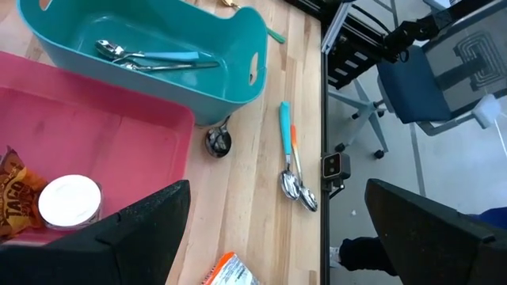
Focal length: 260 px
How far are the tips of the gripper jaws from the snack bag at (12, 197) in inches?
9.6 inches
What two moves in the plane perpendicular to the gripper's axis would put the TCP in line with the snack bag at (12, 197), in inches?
left: 8.5 inches, then down: 2.4 inches
